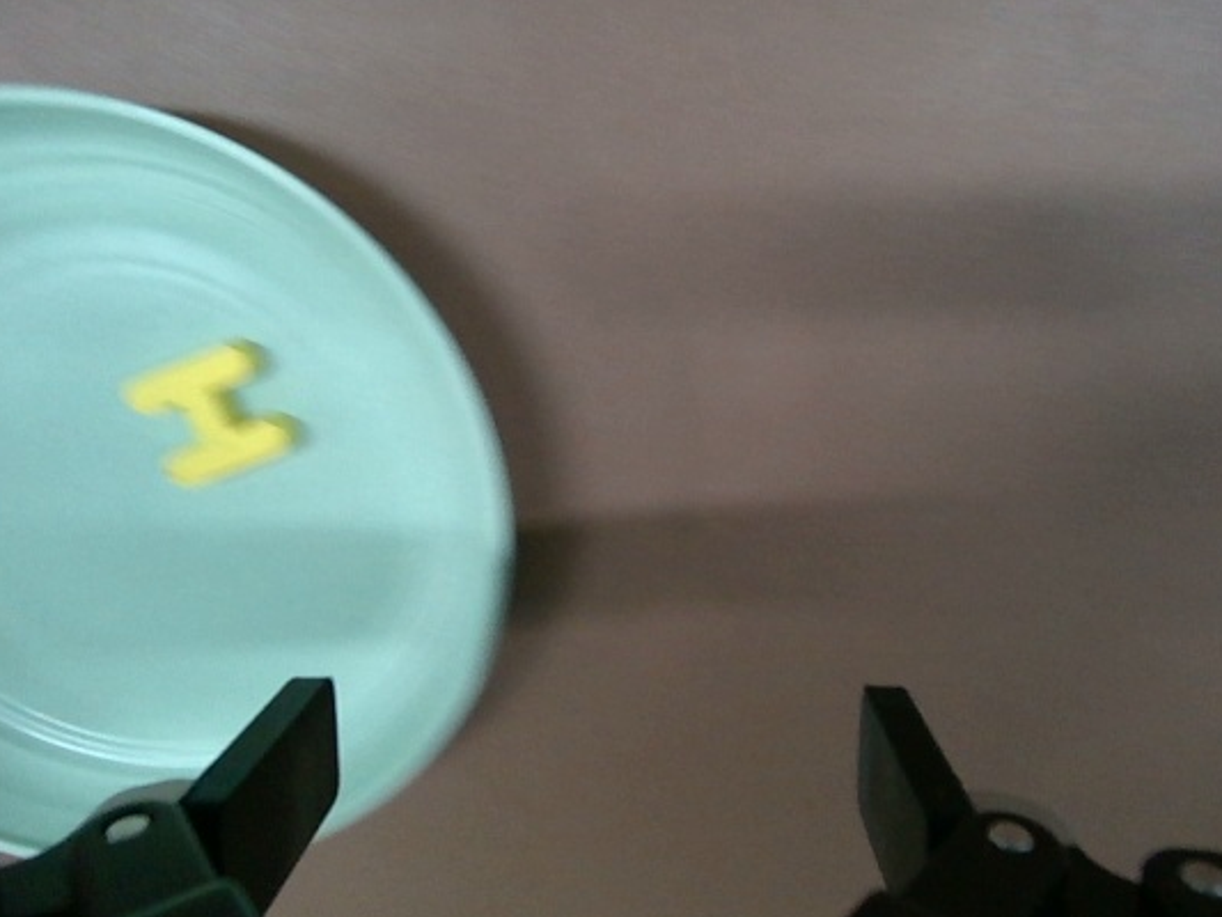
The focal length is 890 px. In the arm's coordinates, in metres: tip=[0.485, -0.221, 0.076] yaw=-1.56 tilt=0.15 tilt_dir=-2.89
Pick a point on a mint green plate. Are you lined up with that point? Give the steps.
Mint green plate: pixel (111, 613)
Going straight down, the gripper lands at: (607, 547)
Error right in the picture: about -0.136 m
Error up in the picture: about -0.013 m
Picture right, in the arm's axes = (cos(yaw), sin(yaw)) = (cos(-1.56), sin(-1.56)) = (0.011, -1.000)
Picture up, in the arm's axes = (-sin(yaw), cos(yaw)) = (1.000, 0.011)
Move = error right * picture right + error up * picture up = -0.136 * (0.011, -1.000) + (-0.013) * (1.000, 0.011) = (-0.014, 0.136) m
Target = tip + move = (0.485, -0.221) + (-0.014, 0.136) = (0.471, -0.085) m
Distance to move = sqrt((-0.014)^2 + 0.136^2) = 0.137 m
Lined up (within 0.02 m)? 0.137 >= 0.02, so no
